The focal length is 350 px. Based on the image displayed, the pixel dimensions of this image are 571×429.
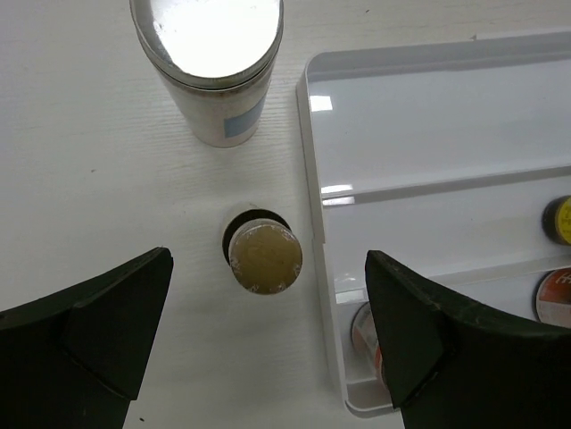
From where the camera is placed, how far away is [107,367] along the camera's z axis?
0.096 m

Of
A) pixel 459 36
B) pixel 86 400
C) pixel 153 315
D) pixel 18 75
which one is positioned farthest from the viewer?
pixel 459 36

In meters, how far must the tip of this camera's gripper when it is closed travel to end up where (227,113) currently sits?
0.077

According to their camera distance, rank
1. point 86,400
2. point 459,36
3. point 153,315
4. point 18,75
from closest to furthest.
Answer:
point 86,400
point 153,315
point 18,75
point 459,36

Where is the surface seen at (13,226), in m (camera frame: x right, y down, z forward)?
(-0.200, 0.007, 0.262)

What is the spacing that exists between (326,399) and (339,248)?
130 mm

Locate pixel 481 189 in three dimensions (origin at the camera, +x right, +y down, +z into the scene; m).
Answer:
(0.175, -0.024, 0.300)

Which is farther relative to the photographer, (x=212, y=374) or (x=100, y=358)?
(x=212, y=374)

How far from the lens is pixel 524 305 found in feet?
1.009

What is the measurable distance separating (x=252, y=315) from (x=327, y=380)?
0.282 feet

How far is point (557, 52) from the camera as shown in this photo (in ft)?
1.000

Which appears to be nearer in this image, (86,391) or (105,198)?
(86,391)

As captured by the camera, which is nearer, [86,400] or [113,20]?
[86,400]

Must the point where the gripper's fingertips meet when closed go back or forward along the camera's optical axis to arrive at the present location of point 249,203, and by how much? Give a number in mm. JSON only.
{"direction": "forward", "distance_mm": 133}

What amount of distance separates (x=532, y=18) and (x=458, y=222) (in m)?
0.193

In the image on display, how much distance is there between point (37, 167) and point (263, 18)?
0.222 metres

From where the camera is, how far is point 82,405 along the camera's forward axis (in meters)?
0.084

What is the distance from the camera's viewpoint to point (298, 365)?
292 millimetres

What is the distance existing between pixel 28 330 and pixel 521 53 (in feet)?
1.257

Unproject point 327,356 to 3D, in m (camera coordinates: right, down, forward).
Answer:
(0.041, 0.115, 0.292)

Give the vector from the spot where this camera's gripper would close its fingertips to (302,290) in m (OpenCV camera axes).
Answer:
(0.025, 0.043, 0.141)

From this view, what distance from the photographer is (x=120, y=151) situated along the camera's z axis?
27.0 cm

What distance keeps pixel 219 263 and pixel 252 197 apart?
6.0 centimetres

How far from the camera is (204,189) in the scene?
278mm

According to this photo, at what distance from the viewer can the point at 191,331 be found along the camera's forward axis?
0.920ft

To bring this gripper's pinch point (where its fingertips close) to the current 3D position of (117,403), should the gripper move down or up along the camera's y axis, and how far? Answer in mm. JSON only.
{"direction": "down", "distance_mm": 38}

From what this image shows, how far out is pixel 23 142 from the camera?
0.856ft
